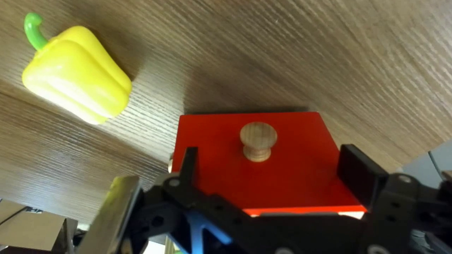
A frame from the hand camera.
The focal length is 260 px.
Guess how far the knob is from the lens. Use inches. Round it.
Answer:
7 inches
